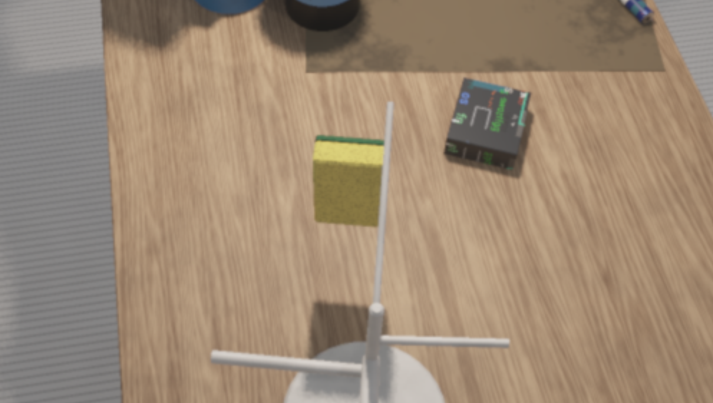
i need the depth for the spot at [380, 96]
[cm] 100.1 cm
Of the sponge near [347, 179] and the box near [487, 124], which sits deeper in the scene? the box
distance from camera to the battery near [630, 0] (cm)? 107.1 cm
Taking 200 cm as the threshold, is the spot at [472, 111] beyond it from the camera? no
